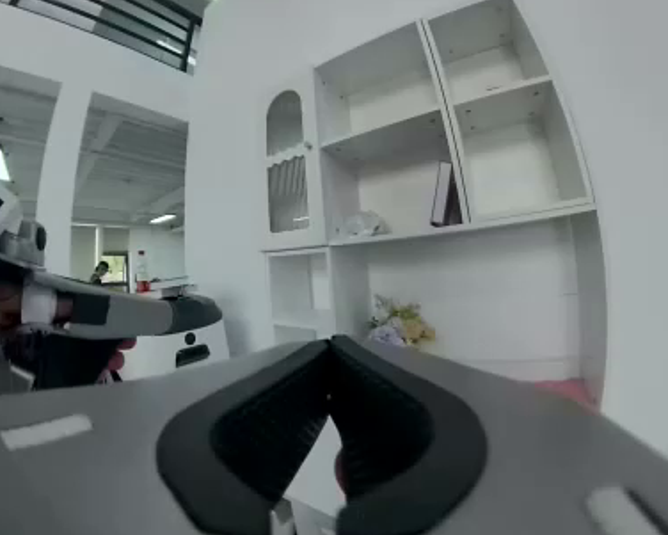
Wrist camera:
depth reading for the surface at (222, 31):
1.43m
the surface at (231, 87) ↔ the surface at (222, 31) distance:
0.66m
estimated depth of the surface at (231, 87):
1.37m
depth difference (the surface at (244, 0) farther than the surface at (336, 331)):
0.48m
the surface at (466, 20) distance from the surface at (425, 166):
0.49m
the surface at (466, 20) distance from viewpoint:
0.52m
